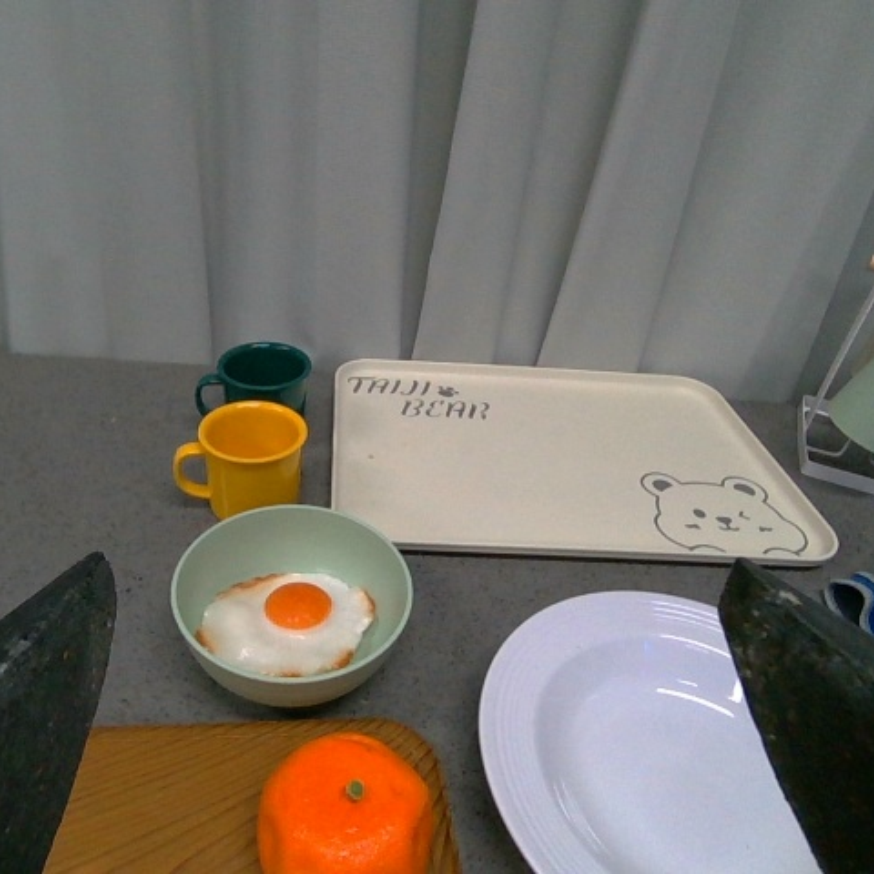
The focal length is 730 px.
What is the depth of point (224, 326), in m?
0.727
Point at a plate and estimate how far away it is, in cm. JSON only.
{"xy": [457, 456], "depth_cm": 61.9}
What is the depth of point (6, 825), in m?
0.074
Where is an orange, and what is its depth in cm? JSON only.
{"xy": [343, 809], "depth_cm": 28.5}
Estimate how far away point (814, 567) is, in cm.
53.2
